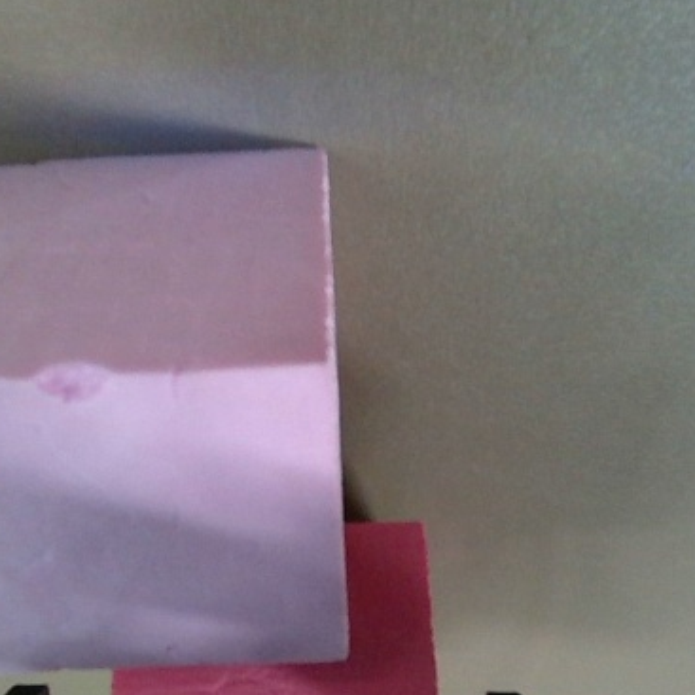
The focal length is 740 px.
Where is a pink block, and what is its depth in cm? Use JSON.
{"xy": [67, 396], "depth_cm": 7.9}
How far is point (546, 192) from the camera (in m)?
0.128
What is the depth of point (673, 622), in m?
0.224
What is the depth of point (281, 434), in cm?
8.3
